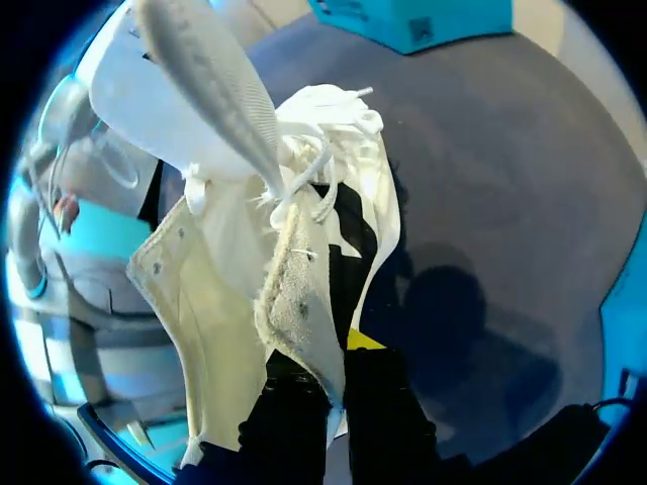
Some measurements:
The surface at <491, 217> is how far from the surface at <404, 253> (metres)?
0.087 metres
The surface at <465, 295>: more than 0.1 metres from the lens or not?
yes
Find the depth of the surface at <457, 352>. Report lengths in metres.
0.146 metres
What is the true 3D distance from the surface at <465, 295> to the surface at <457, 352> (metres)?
0.050 metres
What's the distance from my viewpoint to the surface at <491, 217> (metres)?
0.150 metres
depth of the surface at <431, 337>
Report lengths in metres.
0.157 metres
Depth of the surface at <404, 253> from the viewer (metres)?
0.178 metres
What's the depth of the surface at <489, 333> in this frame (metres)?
0.136 metres
